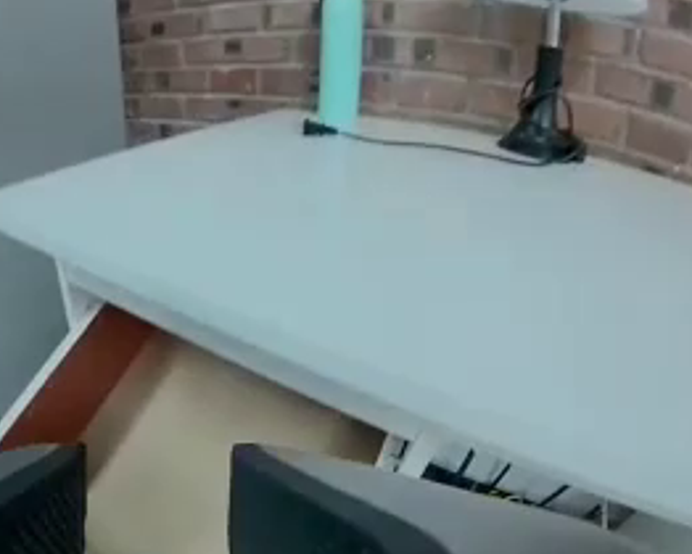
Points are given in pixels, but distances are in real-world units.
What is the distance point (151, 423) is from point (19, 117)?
540 millimetres

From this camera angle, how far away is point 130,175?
288 millimetres

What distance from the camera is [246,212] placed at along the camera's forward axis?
245mm

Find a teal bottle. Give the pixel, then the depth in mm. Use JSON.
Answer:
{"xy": [339, 54], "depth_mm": 565}

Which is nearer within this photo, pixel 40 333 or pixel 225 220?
pixel 225 220

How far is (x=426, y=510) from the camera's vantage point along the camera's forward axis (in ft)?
0.26

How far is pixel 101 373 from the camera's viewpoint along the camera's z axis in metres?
0.32

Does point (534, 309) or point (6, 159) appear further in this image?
point (6, 159)

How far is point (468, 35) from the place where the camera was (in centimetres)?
57.6

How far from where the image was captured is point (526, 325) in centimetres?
18.4

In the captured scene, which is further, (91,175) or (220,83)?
(220,83)

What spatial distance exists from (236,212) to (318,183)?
89 millimetres

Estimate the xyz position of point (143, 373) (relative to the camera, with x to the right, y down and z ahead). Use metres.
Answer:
(-0.192, 0.101, 0.358)

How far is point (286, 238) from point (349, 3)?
48.4 cm

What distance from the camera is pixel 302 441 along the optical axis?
340 mm

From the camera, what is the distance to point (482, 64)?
592 millimetres

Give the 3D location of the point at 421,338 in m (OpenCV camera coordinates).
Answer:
(0.029, 0.024, 0.164)

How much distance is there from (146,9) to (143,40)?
0.226ft
